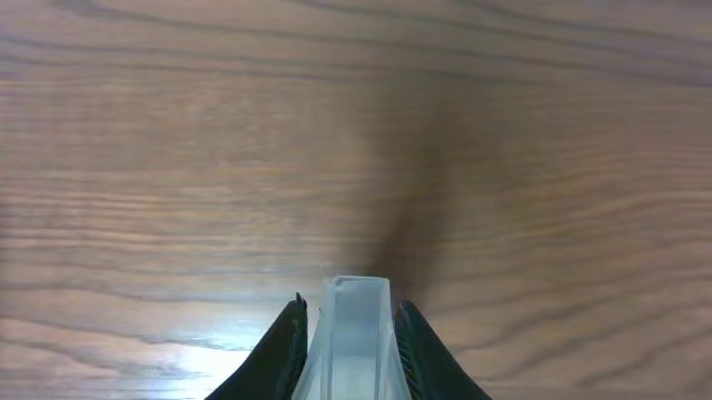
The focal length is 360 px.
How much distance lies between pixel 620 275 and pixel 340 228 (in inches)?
6.94

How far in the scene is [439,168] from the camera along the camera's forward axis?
229 millimetres

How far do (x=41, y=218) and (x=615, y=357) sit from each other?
1.221ft

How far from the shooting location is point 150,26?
23.7cm

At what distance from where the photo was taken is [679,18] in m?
0.232

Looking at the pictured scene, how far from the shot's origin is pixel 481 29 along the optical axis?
9.19 inches

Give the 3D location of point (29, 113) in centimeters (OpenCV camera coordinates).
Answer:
(-21.2, -5.6, 23.5)

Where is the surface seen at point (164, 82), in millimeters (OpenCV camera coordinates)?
(-123, -76, 235)

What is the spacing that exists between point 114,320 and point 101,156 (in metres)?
0.106

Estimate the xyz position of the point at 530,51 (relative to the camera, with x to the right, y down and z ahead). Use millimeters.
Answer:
(115, -95, 232)

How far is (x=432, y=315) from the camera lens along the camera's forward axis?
0.731 ft

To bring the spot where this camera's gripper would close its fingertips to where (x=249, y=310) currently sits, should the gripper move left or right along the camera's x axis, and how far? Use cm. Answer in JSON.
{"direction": "left", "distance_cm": 6.4}

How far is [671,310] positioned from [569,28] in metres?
0.189

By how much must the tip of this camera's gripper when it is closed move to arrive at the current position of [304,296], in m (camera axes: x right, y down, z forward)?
(-0.030, 0.026, 0.130)

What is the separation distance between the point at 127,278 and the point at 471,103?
24.6 cm

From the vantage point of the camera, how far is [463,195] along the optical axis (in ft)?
0.745

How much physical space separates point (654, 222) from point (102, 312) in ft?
1.155

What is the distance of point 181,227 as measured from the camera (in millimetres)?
229

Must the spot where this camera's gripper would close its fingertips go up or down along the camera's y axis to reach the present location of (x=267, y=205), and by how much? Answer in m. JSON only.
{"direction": "up", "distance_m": 0.031}

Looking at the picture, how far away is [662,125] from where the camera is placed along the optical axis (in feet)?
0.747

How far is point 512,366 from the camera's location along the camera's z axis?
0.723 ft

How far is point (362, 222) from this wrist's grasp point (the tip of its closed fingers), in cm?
13.4
